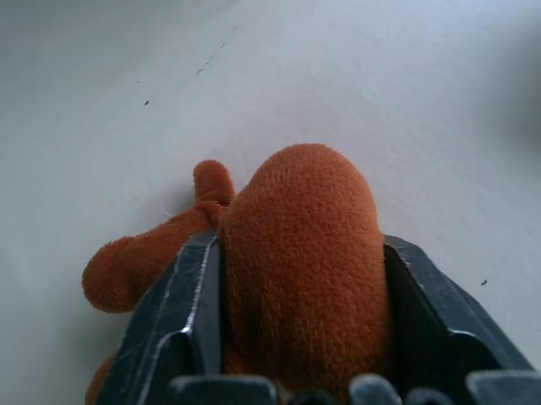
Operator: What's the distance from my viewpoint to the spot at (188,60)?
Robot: 15.4 cm
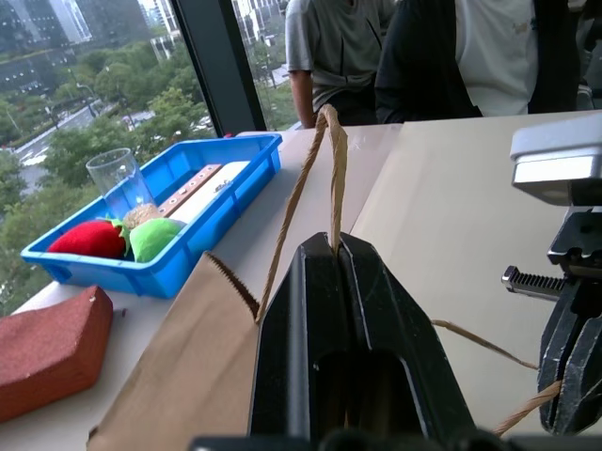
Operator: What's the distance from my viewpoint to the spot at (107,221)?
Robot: 50.0 cm
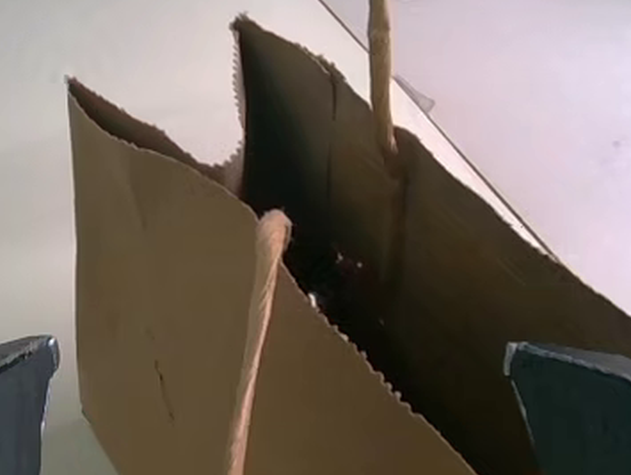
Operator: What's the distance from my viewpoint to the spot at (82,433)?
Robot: 23.7 cm
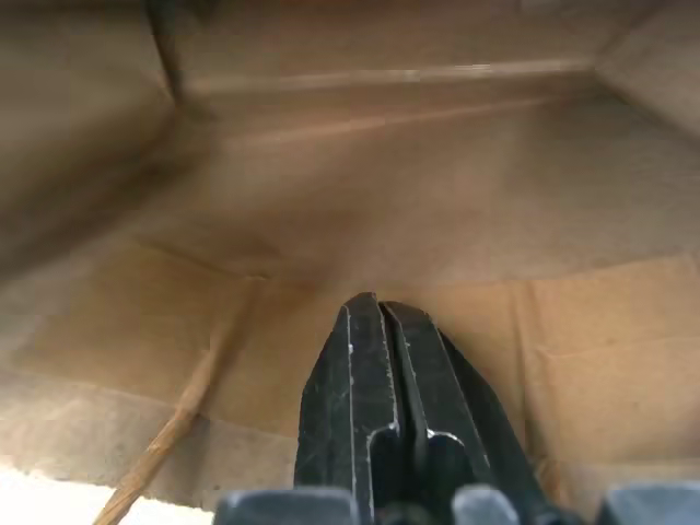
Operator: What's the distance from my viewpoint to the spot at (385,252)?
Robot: 12.1 cm
